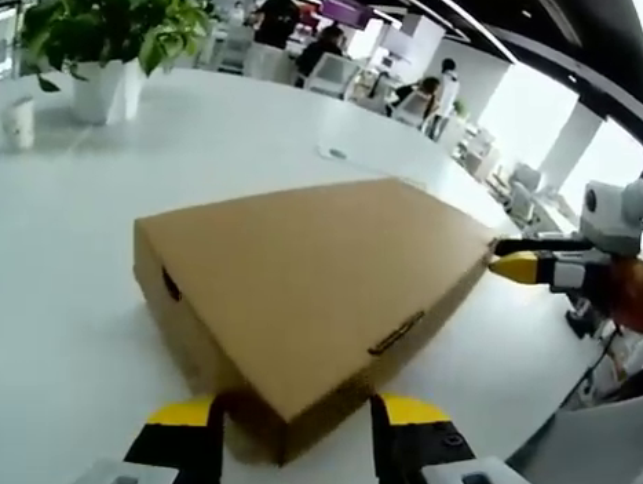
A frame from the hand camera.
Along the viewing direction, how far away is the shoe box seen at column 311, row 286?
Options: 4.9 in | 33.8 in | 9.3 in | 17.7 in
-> 4.9 in
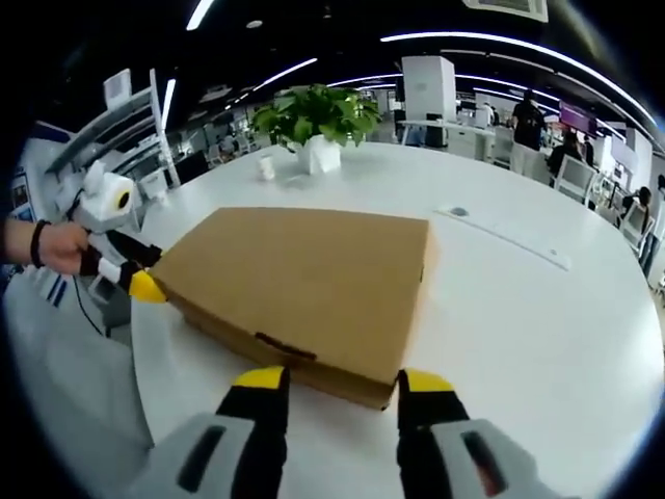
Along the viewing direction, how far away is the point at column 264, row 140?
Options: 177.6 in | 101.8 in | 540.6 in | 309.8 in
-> 177.6 in
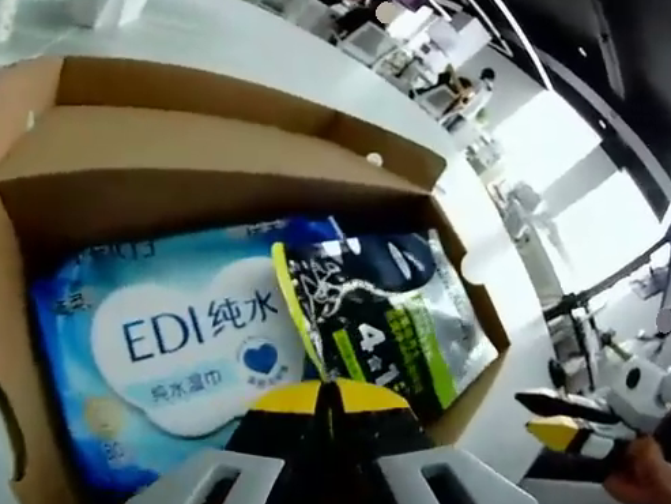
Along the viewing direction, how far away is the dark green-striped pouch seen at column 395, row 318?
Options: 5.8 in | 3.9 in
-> 5.8 in
